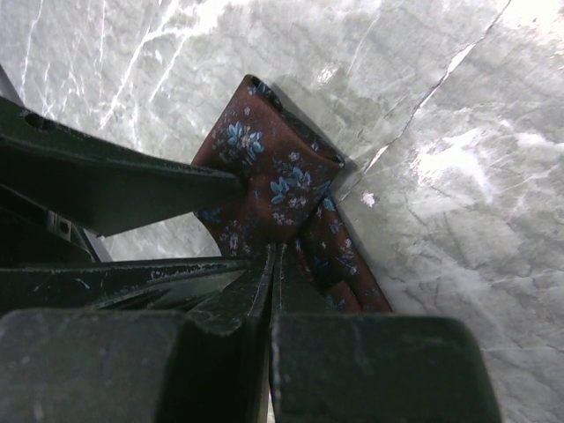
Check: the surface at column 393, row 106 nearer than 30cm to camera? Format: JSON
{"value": true}
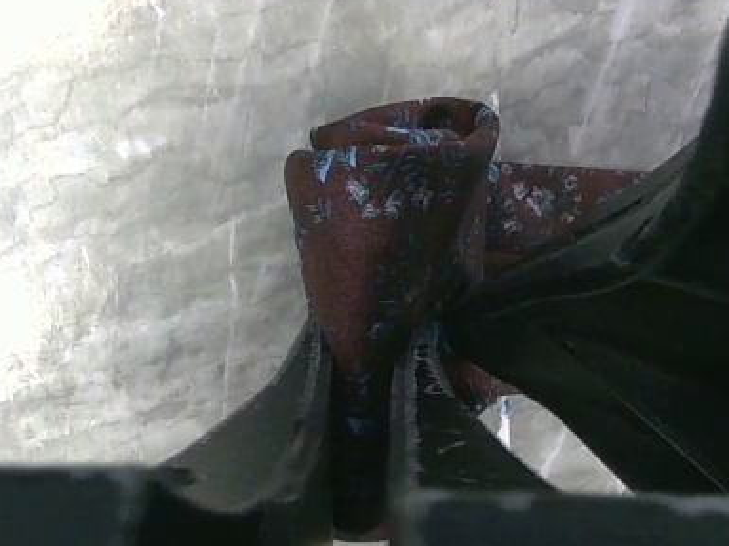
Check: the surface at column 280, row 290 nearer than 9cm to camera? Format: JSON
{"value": false}
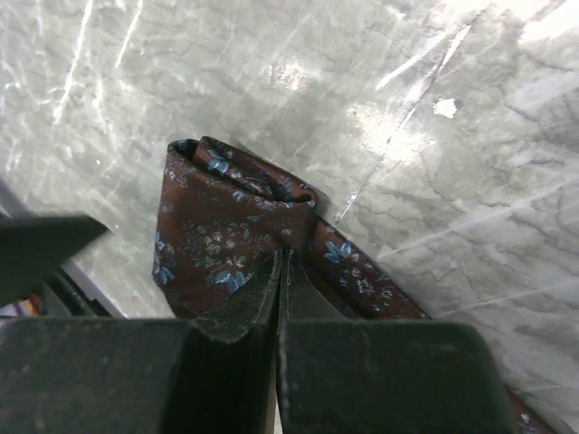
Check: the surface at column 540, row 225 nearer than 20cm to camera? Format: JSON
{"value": true}
